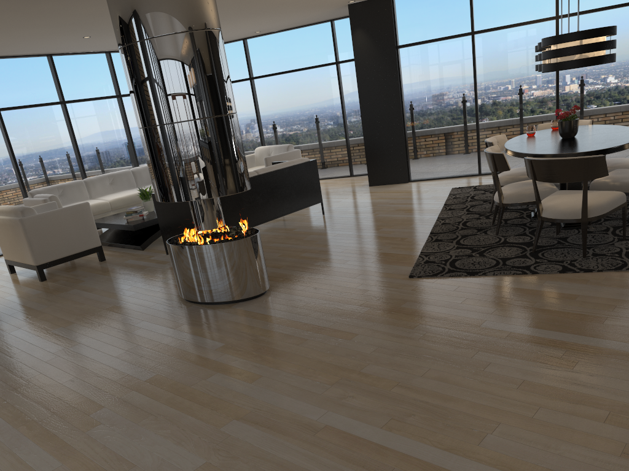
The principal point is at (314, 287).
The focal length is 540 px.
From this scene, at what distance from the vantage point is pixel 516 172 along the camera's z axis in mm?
5775

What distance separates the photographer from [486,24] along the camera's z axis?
7.66m

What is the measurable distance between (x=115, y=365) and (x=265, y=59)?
7.99m

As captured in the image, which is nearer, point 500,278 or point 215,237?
point 500,278

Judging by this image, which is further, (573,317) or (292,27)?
(292,27)

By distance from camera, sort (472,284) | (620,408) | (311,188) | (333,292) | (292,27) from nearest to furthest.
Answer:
1. (620,408)
2. (472,284)
3. (333,292)
4. (311,188)
5. (292,27)

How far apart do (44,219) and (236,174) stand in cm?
313

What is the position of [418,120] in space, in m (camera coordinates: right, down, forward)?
(1.62, -2.60, 8.44)

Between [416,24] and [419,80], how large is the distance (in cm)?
76

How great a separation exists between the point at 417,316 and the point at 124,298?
9.39 feet

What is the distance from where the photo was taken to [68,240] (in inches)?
251

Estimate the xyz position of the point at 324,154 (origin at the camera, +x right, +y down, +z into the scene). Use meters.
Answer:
(0.19, -2.55, 10.36)

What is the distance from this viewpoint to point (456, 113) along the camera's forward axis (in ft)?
27.0

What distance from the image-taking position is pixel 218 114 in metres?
4.05

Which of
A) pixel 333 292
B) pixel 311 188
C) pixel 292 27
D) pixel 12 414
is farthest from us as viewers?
pixel 292 27

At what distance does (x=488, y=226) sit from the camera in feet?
18.1

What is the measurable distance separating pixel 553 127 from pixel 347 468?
5.20 metres

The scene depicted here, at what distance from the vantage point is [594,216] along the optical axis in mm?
4189

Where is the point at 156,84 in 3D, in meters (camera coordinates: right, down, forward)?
(-1.16, -1.50, 3.99)

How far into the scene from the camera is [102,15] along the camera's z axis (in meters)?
6.11

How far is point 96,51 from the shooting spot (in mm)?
8783

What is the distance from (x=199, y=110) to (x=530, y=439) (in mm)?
3132

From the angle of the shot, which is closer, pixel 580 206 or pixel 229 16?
pixel 580 206
